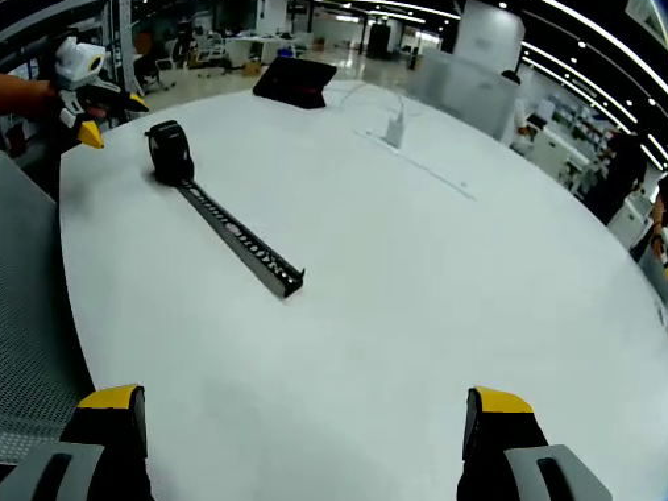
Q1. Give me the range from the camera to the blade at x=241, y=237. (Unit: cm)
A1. 27.6 cm

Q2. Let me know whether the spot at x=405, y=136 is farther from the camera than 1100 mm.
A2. no

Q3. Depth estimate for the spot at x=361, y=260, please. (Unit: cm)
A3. 29.0 cm

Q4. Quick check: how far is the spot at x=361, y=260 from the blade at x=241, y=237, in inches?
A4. 5.0 in

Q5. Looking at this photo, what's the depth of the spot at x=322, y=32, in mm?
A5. 4274 mm

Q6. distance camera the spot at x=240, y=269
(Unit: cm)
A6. 25.9 cm

